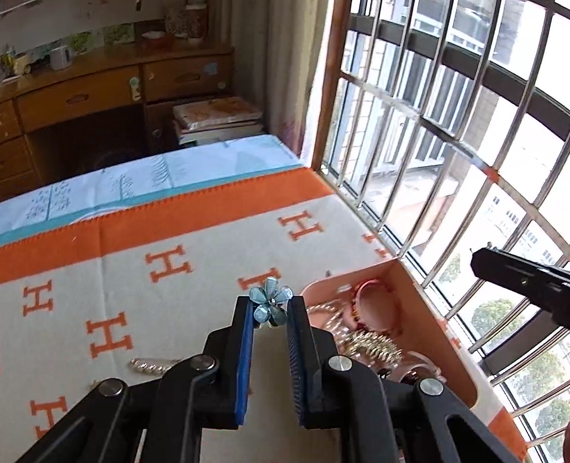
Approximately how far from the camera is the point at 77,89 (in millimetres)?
754

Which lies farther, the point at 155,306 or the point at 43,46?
the point at 43,46

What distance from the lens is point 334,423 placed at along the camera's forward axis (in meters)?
0.06

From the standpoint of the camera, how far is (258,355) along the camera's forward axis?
0.852ft

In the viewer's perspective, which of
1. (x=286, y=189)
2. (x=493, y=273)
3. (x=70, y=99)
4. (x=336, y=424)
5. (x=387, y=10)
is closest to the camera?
(x=336, y=424)

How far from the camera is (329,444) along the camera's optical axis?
0.20 metres

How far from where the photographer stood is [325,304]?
0.30 meters

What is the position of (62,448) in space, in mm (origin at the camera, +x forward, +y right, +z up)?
(37, -46, -47)

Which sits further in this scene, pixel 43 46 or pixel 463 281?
pixel 43 46

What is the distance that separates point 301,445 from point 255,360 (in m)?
0.09

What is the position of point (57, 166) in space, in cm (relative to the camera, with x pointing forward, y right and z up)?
(100.0, -98.5, 28.8)

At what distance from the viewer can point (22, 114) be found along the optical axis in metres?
0.68

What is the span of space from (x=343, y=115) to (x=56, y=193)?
2.854ft

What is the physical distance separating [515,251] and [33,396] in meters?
0.80

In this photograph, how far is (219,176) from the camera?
0.45 metres

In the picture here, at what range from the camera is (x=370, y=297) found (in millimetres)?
305

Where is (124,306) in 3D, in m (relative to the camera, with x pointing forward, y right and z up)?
(0.271, -0.166, -0.079)

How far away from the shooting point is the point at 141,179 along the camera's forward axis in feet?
1.39

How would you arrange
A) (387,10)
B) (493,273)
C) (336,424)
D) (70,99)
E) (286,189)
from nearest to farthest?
(336,424), (493,273), (286,189), (387,10), (70,99)

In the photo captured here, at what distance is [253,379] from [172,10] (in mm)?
1464

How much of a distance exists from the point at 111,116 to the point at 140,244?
92.2 cm

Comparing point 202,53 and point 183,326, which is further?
point 202,53

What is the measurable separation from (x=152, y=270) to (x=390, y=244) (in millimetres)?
722
